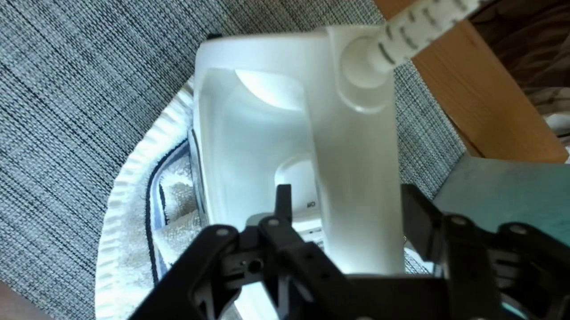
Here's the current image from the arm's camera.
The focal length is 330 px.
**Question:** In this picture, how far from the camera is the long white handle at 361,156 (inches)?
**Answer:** 4.8 inches

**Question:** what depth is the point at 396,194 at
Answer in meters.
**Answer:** 0.127 meters

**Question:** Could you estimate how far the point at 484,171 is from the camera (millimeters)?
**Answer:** 279 millimeters

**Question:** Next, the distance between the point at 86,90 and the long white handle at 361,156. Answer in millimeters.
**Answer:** 193 millimeters

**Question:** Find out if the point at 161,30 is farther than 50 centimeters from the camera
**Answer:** nope

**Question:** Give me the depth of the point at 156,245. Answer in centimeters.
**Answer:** 22.6 centimeters

